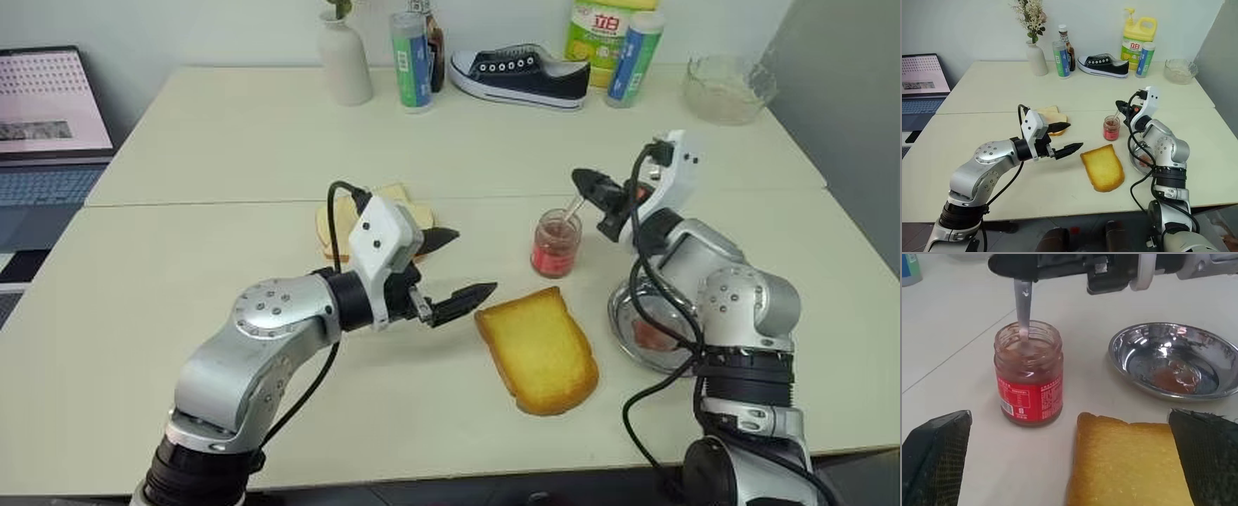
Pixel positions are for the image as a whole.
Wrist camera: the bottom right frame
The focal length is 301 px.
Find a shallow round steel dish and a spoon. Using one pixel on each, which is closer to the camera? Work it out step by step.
Shallow round steel dish: pixel (1179, 357), depth ≈ 33.1 cm
Spoon: pixel (1022, 306), depth ≈ 23.3 cm
Depths: 23.3 < 33.1
Answer: spoon
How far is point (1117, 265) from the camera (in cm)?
20.1
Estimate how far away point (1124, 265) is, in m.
0.201
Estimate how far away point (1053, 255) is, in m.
0.199
